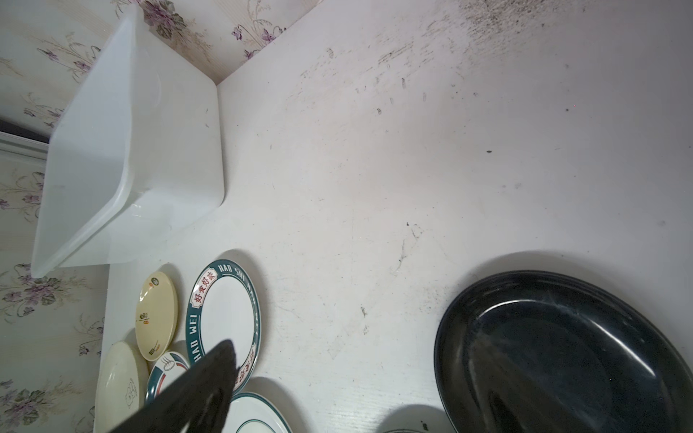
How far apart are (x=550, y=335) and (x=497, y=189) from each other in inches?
4.55

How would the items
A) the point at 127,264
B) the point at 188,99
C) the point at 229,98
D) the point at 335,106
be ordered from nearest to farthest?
1. the point at 335,106
2. the point at 188,99
3. the point at 229,98
4. the point at 127,264

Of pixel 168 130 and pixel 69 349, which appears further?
pixel 69 349

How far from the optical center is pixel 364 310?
26.9cm

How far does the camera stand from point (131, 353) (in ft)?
1.540

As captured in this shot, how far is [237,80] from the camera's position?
461mm

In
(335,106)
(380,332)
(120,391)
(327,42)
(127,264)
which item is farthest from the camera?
(127,264)

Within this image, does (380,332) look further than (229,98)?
No

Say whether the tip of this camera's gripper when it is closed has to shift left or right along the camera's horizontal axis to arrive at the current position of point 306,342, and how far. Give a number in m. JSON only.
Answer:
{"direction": "left", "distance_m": 0.052}

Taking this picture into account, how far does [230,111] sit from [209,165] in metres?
0.120

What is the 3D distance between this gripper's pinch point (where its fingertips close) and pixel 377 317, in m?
0.176

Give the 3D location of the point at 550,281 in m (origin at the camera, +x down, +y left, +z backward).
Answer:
(0.047, -0.152, -0.183)

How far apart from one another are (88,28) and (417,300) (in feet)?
2.210

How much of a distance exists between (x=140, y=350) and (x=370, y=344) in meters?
0.509

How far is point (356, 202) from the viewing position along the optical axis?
0.964ft

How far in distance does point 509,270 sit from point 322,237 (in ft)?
0.659

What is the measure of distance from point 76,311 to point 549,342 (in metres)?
0.974

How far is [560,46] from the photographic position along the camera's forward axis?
0.698ft

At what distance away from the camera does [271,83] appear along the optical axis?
408 mm

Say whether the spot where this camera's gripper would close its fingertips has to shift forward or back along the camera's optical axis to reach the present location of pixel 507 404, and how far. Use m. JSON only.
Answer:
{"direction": "back", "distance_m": 0.020}

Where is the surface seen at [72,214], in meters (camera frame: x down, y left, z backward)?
(-0.002, 0.596, -0.524)

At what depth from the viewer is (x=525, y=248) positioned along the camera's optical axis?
20.7 centimetres

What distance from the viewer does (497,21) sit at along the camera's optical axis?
24.2 cm

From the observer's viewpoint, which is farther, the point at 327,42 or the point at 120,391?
the point at 120,391

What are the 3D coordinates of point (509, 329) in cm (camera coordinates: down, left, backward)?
(8.9, -13.3, -20.2)

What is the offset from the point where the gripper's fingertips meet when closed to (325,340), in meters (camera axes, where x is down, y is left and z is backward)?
(0.088, 0.028, -0.193)

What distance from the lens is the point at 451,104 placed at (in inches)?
9.98
